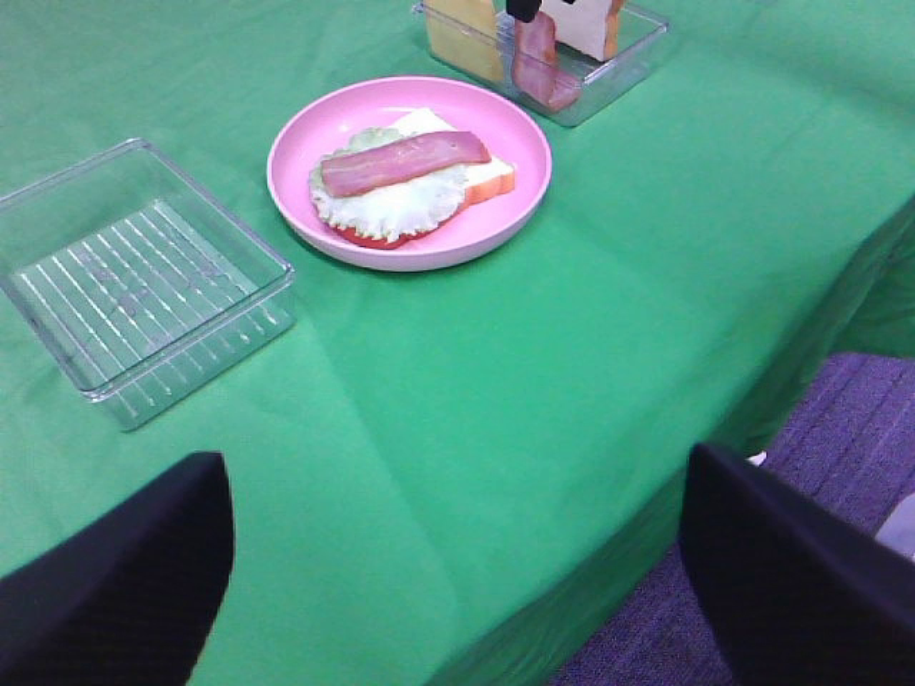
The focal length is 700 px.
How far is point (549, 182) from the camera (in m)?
0.555
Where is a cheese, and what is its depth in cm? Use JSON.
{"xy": [472, 50], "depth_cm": 63.1}
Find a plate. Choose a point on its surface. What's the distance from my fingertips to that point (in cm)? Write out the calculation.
Where the fingertips would meet: pixel (454, 497), depth: about 12.1 cm
Plate: pixel (353, 107), depth: about 58.3 cm
Ahead = object depth - fingertip depth = 58.3 - 12.1 = 46.2 cm
Right of the fingertips: about -8.3 cm
Down from the fingertips: about -20.0 cm
Total distance = sqrt(ahead^2 + right^2 + down^2) = sqrt(46.2^2 + (-8.3)^2 + (-20.0)^2) = 51.0 cm
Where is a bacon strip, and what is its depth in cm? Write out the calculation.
Pixel: (408, 157)
Edges: (323, 181), (479, 141)
Apparent size = sqrt((479 - 323)^2 + (181 - 141)^2) = 161 px
True size: about 12.3 cm
Depth = focal length * true size / apparent size = 700 * 12.3 / 161 = 53.5 cm
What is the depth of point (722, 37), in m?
0.695
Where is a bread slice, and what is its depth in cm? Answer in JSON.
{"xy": [586, 35], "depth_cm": 65.5}
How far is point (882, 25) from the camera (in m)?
0.712
